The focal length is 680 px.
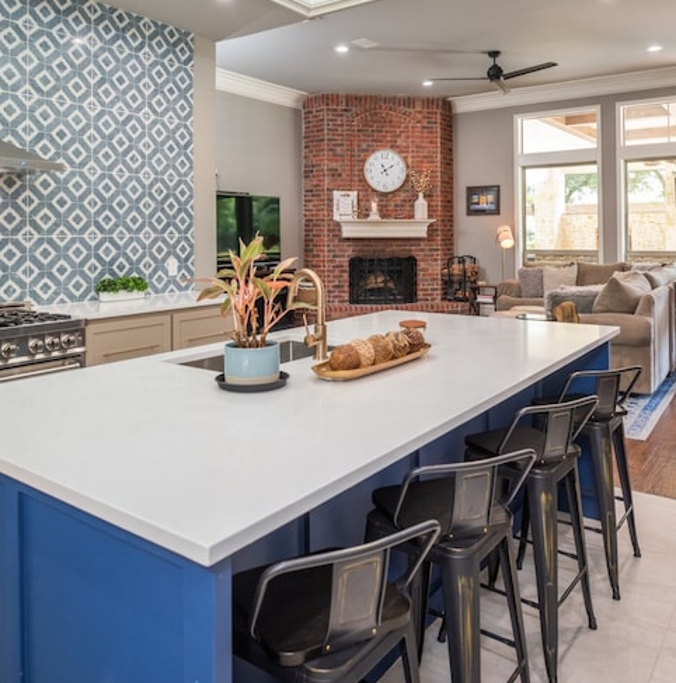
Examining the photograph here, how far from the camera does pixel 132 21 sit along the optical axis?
14.8 ft

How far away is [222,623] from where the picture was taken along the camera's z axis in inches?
39.1

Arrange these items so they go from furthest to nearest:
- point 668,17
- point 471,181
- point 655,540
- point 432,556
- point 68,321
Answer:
1. point 471,181
2. point 668,17
3. point 68,321
4. point 655,540
5. point 432,556

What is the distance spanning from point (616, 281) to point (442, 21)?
257cm

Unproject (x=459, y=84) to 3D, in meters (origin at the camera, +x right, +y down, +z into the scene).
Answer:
(1.42, -2.99, 8.10)

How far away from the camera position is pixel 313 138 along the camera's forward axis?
8.48 m

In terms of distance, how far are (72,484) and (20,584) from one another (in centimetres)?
34

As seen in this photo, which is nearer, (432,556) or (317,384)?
(432,556)

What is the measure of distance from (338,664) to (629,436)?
3.74 meters

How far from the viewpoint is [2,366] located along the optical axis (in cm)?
323

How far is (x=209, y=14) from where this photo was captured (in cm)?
457

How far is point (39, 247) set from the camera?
13.3 feet

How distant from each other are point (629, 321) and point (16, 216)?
4287mm

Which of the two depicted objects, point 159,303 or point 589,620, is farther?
point 159,303

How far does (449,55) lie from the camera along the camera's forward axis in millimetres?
6843

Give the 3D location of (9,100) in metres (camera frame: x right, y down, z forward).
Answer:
(-1.82, -1.33, 3.84)

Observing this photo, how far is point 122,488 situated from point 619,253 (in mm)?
8290

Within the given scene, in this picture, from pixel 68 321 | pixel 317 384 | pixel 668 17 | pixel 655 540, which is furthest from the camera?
pixel 668 17

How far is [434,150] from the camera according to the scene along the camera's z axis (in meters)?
8.81

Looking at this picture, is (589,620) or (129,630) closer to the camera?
(129,630)

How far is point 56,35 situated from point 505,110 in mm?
6240

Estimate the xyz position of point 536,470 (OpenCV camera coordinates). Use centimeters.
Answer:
(55, 36, 188)

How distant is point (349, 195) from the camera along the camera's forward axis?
8.47 metres
